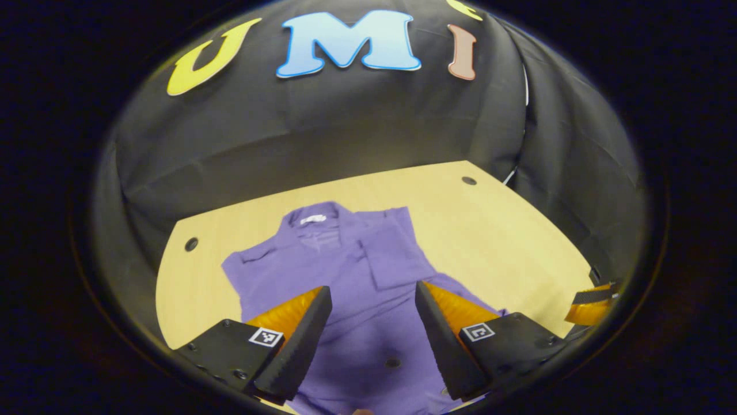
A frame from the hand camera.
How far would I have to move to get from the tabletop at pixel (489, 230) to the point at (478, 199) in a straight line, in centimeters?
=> My estimate is 14.0 centimeters.
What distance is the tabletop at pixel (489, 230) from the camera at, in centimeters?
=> Roughly 37.3 centimeters from the viewpoint.
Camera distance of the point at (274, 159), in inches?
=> Looks like 18.7 inches.
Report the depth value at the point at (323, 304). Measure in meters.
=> Approximately 0.114 meters.
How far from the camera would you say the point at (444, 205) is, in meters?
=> The camera is 0.459 meters from the point at (444, 205).
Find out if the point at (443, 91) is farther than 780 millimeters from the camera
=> Nope.
